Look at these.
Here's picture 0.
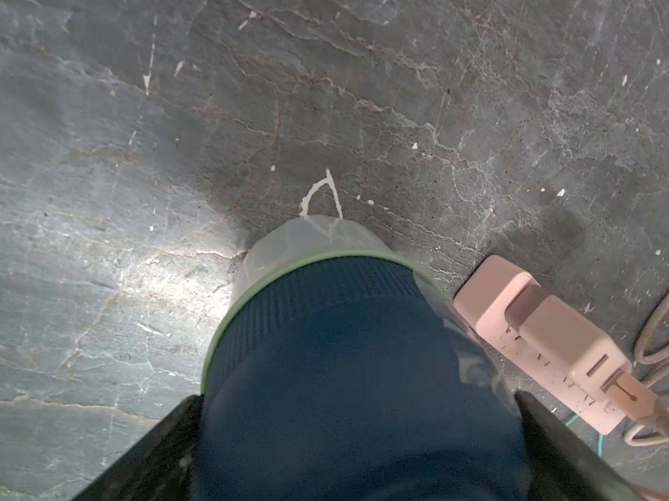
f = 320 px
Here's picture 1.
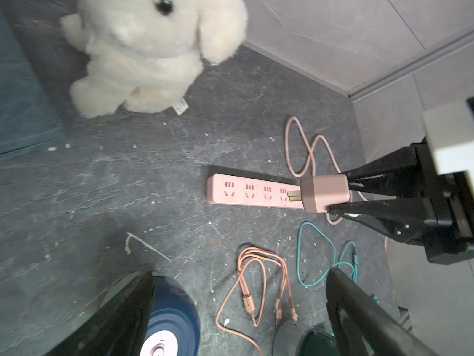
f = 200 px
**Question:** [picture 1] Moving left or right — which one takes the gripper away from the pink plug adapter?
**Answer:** left

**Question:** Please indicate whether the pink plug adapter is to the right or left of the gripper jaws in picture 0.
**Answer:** right

